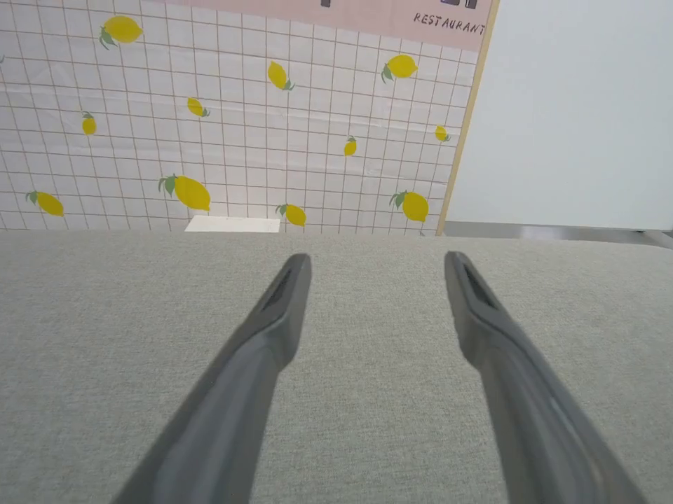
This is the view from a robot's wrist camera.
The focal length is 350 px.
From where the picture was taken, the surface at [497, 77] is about 96.9 cm away.
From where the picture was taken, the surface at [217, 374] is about 7.1 cm away.
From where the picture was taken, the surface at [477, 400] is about 22.7 cm away.
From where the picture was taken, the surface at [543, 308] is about 32.1 cm away.
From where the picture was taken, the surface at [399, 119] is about 84.1 cm away.
